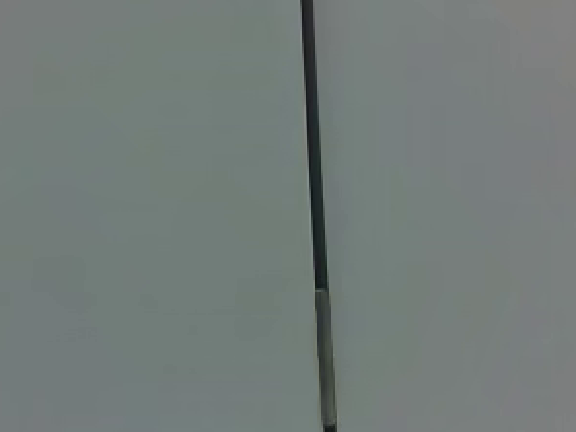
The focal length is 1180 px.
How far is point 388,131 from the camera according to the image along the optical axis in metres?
0.395

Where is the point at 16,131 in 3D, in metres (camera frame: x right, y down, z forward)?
(-0.086, -0.027, 0.371)

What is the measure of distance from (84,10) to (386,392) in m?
0.159

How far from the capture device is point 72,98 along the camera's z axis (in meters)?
0.375

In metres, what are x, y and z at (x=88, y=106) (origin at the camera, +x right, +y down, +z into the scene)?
(-0.063, -0.035, 0.376)

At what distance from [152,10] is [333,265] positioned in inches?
4.01

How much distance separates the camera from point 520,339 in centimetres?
40.7

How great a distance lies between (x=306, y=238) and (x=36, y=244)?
0.291 feet

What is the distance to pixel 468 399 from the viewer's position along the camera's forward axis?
0.405 meters

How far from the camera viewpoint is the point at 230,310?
0.388m

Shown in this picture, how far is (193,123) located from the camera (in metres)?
0.383

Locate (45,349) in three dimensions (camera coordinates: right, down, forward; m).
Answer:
(-0.078, 0.043, 0.376)

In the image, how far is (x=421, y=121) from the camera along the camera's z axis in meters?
0.397

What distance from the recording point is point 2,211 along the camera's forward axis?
372 mm

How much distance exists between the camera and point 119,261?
0.380 metres

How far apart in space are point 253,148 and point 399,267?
0.205ft

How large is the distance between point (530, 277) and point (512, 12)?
8.7cm

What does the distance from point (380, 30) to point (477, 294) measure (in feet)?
0.305
